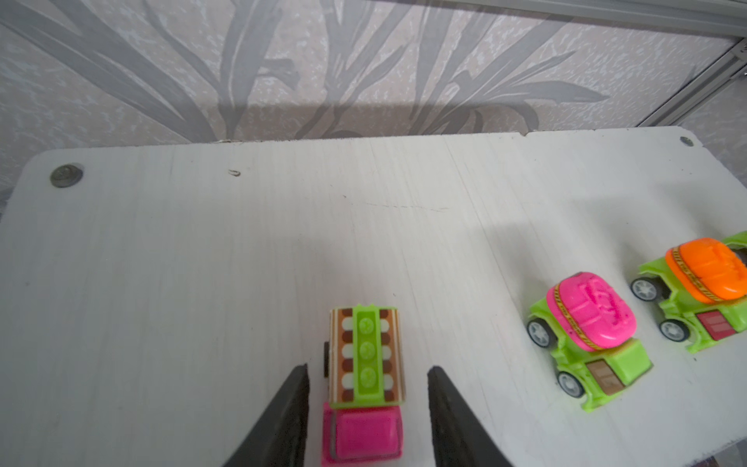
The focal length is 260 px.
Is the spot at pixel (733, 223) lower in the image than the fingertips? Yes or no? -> No.
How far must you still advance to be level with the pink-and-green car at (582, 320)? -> Depth-wise, along the approach, the pink-and-green car at (582, 320) lies in front of the fingers by 2.2 centimeters.
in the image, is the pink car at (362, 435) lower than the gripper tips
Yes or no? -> Yes.
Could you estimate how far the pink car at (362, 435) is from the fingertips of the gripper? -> Straight-line range from the fingertips to the pink car at (362, 435): 1.5 centimeters.
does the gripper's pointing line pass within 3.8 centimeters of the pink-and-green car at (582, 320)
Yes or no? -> No.
